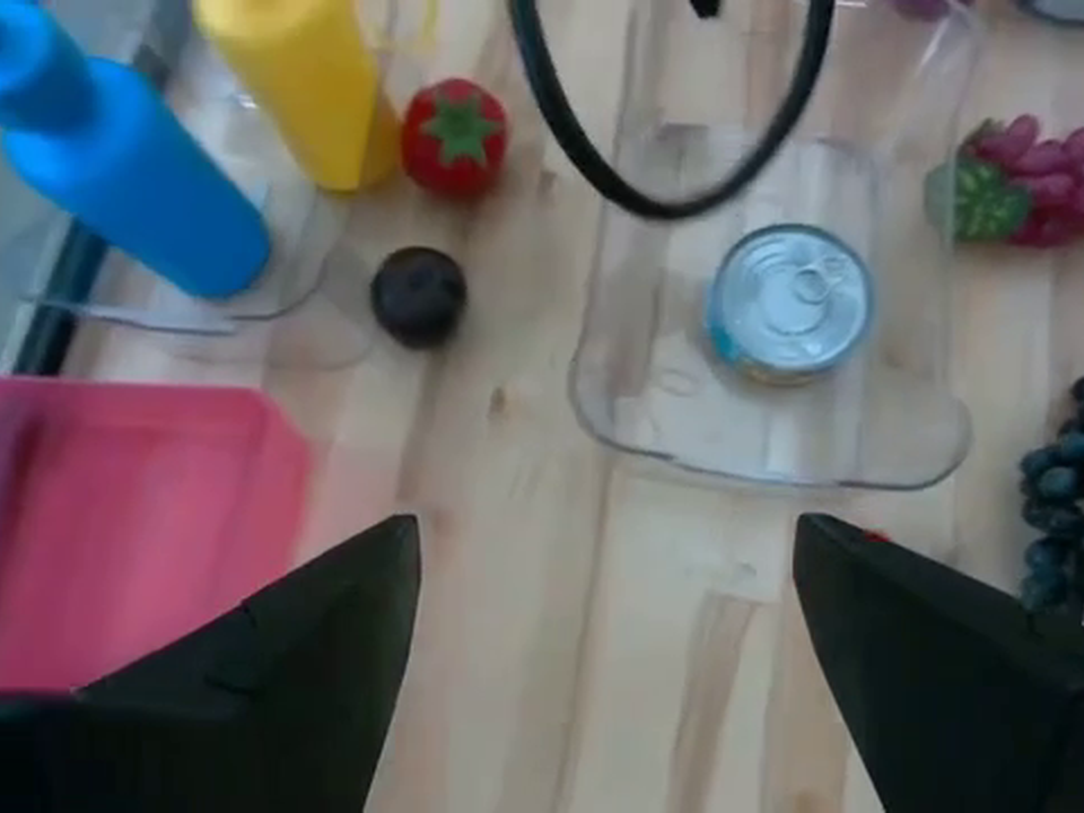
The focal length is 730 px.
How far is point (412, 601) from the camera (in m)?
0.104
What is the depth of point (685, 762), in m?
0.374
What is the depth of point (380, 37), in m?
0.500
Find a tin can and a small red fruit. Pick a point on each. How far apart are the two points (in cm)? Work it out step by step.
Tin can: at (789, 296), depth: about 39.8 cm
Small red fruit: at (457, 125), depth: about 41.5 cm
Offset across the image: about 20.9 cm
Depth offset = 41.5 - 39.8 = 1.7 cm
Total distance = sqrt(offset across the image^2 + depth offset^2) = sqrt(20.9^2 + 1.7^2) = 21.0 cm
